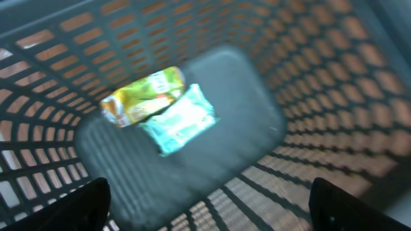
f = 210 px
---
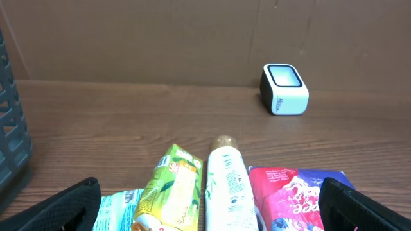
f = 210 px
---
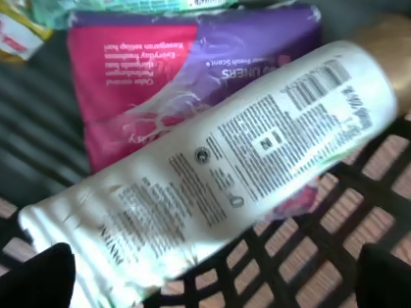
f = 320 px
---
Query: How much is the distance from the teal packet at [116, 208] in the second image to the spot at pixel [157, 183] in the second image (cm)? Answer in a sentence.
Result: The distance is about 5.5 cm.
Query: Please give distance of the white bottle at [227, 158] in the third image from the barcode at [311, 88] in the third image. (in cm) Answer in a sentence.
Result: My estimate is 4.7 cm.
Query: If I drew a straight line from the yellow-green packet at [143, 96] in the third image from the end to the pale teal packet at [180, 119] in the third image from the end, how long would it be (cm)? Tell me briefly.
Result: roughly 7.3 cm
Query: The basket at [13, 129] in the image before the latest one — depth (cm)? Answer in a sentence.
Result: I'd say 24.7 cm.
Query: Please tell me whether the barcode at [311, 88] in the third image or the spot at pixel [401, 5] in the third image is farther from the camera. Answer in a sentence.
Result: That's the spot at pixel [401, 5] in the third image.
